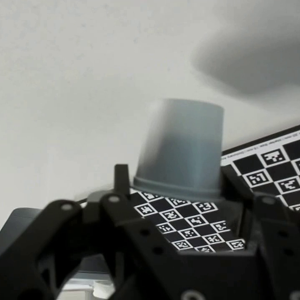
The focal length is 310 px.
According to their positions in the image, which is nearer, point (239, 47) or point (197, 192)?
point (197, 192)

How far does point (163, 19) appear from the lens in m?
0.155

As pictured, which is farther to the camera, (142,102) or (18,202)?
(18,202)

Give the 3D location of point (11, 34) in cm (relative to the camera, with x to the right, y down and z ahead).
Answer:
(-7.2, -6.0, 15.2)

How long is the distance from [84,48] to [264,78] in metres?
0.113

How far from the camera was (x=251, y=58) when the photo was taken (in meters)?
0.185

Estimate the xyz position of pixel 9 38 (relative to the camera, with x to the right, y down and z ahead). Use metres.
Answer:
(-0.074, -0.059, 0.154)

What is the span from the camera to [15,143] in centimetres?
24.2

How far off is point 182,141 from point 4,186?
0.793ft

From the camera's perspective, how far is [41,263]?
0.087 m

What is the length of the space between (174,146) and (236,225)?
0.150 ft

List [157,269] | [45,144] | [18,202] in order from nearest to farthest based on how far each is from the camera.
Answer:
[157,269] → [45,144] → [18,202]

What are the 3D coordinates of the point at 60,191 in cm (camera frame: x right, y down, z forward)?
(-10.0, 4.7, 33.5)

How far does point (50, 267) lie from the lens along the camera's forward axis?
93mm

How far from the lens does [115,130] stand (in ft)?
0.778

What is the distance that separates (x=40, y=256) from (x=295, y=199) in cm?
27.4

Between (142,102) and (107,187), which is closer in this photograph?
(142,102)

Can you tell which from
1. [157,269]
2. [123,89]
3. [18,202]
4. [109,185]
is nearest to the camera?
[157,269]

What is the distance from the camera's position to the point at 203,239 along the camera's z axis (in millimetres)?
374

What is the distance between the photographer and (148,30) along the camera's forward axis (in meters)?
0.160

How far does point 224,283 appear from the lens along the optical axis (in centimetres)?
8.6

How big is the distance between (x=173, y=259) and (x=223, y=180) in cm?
8.1

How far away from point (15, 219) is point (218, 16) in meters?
0.370
